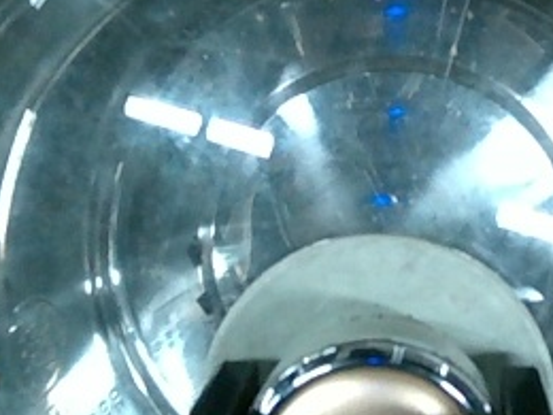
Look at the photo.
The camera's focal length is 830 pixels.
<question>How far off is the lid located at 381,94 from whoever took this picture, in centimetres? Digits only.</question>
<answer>19.8</answer>
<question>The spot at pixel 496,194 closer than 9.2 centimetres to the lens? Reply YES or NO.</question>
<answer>NO</answer>
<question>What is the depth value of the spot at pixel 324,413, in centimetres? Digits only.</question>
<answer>13.5</answer>
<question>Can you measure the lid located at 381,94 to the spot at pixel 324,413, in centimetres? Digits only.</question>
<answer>8.9</answer>
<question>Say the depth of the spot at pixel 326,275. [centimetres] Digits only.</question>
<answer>15.6</answer>
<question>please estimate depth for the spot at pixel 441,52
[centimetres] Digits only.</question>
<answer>19.1</answer>
